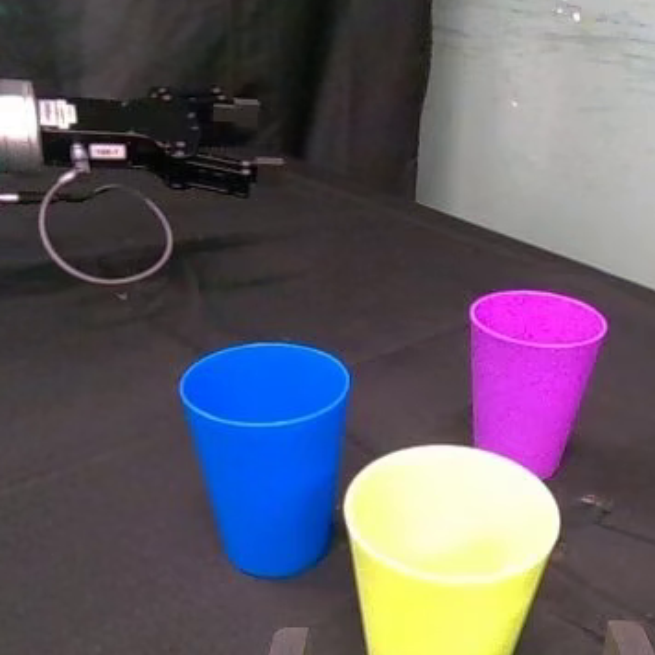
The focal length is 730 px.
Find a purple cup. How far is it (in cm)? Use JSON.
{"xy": [508, 341], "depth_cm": 31.6}
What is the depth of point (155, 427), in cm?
39.0
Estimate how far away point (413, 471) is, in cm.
23.8
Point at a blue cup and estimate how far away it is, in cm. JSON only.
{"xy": [264, 402], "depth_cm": 31.1}
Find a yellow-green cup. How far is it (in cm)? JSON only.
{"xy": [451, 525], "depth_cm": 24.6}
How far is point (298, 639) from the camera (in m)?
0.17
